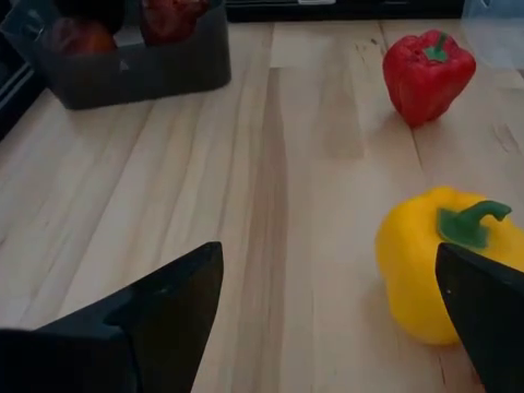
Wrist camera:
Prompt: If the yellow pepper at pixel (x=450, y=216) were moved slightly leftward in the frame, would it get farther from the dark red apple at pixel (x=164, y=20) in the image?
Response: No.

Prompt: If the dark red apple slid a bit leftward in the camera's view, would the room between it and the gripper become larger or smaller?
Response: Larger.

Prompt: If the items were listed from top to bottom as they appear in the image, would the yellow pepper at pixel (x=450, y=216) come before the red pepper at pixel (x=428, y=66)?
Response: No.

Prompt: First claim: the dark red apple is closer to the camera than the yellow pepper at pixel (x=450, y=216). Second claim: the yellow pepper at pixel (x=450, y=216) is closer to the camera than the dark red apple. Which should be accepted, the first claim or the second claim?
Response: The second claim.

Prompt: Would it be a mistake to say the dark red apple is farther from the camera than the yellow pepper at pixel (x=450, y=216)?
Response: No.

